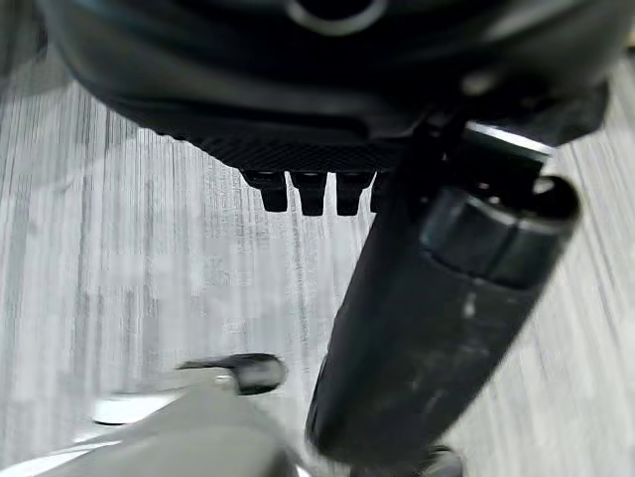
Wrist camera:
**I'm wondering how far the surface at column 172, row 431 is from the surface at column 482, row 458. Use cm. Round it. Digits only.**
61

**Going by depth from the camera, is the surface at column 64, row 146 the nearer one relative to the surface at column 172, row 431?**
no

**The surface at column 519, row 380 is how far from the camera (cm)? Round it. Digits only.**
60

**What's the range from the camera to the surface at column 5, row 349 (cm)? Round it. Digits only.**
53

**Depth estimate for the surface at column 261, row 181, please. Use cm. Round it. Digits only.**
12

